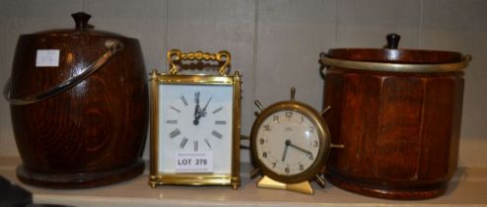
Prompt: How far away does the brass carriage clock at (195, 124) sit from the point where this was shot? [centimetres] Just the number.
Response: 74.0

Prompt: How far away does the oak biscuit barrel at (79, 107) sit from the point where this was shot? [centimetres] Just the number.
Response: 69.5

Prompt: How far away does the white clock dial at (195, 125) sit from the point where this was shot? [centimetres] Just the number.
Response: 74.0

